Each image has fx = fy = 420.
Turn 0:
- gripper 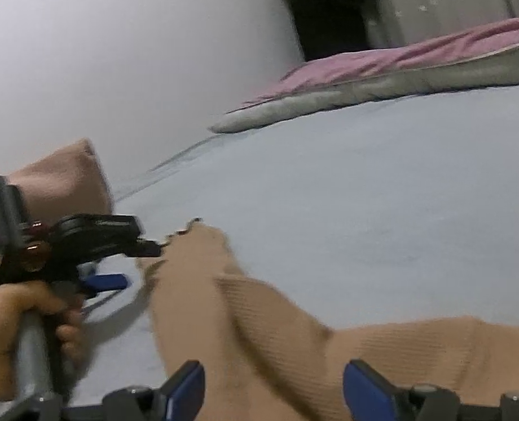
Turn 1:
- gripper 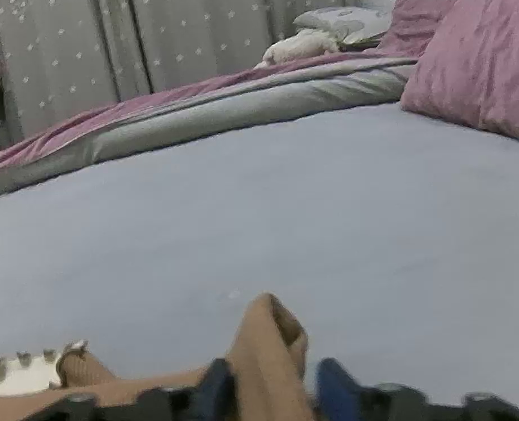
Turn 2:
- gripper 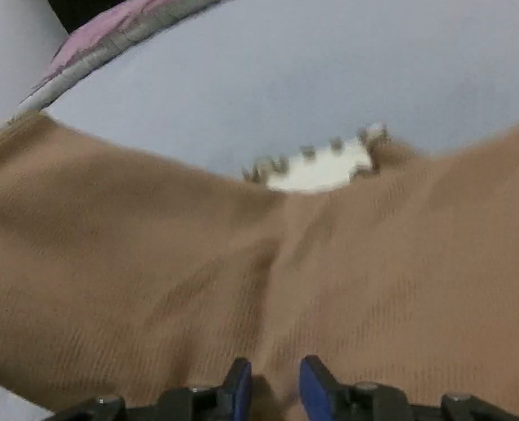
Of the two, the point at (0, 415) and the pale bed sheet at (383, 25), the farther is the pale bed sheet at (383, 25).
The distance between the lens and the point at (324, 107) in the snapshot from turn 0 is 40.6 inches.
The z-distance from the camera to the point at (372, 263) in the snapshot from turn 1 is 10.3 inches.
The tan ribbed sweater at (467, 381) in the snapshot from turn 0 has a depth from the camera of 5.7 inches.
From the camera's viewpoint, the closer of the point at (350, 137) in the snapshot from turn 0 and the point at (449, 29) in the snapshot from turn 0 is the point at (350, 137) in the snapshot from turn 0.
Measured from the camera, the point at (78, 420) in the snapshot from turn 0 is 3.2 inches away.
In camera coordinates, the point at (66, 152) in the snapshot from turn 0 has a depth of 23.7 inches.
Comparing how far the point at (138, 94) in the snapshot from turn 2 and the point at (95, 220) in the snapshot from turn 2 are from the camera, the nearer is the point at (95, 220) in the snapshot from turn 2.
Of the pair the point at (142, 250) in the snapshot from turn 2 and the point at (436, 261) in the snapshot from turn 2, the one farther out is the point at (142, 250) in the snapshot from turn 2.
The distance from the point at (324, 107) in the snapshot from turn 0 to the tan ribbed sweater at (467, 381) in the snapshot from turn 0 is 37.3 inches.
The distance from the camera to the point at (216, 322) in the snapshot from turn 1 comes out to 9.2 inches.
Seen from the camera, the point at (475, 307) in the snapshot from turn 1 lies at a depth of 7.7 inches.
